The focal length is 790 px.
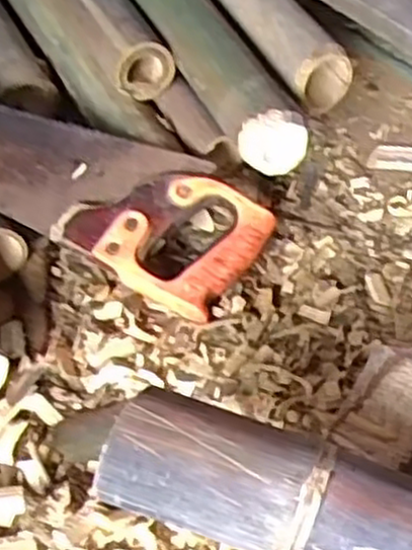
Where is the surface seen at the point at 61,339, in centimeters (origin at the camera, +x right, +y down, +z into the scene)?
(-11.4, 5.3, 64.3)

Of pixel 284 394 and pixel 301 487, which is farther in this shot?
pixel 284 394

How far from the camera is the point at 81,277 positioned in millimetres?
687

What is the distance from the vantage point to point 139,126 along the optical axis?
2.350 ft

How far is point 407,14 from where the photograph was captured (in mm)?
699

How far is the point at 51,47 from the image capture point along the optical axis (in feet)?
2.713

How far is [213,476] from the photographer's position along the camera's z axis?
1.401ft

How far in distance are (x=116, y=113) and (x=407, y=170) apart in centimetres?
26.9

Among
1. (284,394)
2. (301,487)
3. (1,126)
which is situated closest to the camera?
(301,487)

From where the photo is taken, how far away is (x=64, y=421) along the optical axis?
1.945 feet

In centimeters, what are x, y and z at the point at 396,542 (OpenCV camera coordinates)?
(10.1, 14.2, 40.1)

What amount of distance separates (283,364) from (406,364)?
11.3cm

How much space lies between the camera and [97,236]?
655mm

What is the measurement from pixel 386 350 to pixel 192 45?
323 millimetres

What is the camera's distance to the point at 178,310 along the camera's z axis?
0.637 m

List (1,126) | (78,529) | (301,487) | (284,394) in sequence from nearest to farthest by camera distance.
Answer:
1. (301,487)
2. (78,529)
3. (284,394)
4. (1,126)

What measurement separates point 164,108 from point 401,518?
0.466m

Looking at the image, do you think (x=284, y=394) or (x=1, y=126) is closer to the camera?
(x=284, y=394)

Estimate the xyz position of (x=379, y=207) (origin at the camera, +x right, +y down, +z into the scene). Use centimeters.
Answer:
(15.7, -6.1, 71.3)

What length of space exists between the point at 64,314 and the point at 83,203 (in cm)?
9.2

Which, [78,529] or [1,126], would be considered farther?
[1,126]

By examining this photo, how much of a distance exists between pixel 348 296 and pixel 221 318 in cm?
10.6

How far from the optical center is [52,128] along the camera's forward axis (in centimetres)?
69.7
